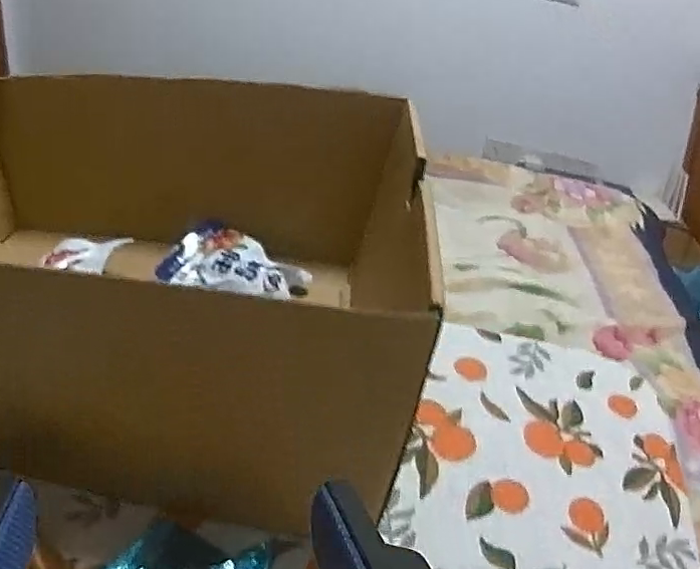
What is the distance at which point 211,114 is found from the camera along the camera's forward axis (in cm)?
38.7

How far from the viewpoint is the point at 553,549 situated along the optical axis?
25.9cm

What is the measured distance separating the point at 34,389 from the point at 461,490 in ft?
0.651

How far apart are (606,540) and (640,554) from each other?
2.1 cm

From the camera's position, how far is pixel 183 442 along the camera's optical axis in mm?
219

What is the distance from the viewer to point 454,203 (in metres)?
1.251

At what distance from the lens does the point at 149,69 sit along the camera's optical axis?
2042 millimetres

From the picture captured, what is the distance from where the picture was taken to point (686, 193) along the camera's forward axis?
1.965 metres

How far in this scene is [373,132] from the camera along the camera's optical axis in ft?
1.273

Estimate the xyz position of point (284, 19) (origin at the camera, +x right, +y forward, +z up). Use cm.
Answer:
(-17.3, 193.0, 88.1)

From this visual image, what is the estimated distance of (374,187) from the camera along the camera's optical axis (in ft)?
1.333

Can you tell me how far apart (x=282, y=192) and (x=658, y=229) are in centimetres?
117.7

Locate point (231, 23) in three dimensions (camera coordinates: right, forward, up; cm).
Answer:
(-35.5, 194.5, 88.8)

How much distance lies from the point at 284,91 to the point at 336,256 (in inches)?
4.69

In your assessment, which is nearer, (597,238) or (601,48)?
(597,238)

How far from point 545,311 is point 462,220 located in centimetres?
30.6

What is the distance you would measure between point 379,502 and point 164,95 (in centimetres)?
28.9

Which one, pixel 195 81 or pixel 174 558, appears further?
pixel 195 81

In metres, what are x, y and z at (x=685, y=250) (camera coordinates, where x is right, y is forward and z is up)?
(1.116, 1.814, 0.126)

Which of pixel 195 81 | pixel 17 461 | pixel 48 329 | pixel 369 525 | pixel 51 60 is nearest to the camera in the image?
pixel 369 525

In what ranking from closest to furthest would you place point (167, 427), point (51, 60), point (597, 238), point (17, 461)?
point (167, 427) → point (17, 461) → point (597, 238) → point (51, 60)

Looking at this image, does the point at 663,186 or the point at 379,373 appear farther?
the point at 663,186

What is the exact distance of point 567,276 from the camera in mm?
1055
